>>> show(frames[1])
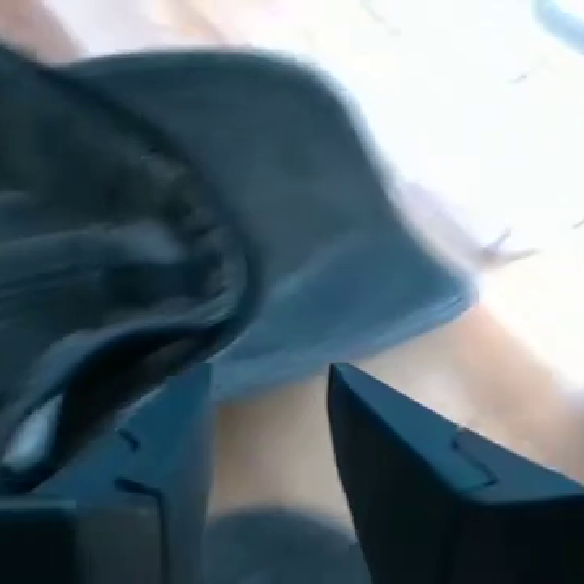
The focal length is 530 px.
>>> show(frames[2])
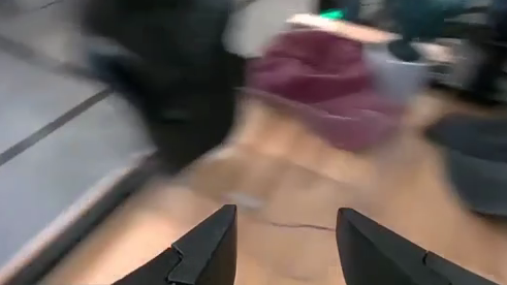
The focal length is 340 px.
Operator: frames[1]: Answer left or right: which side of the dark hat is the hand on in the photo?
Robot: Right
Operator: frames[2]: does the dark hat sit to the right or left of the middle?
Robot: Right
